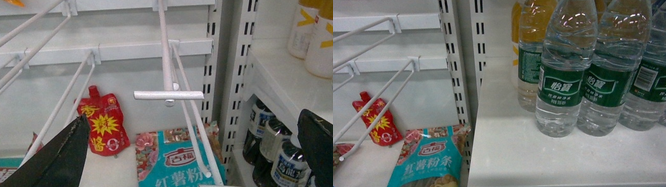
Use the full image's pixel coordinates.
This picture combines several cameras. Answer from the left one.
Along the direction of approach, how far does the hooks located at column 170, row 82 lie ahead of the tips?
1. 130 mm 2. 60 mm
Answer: 2
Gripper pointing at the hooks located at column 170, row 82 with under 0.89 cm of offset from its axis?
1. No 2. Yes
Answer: 1
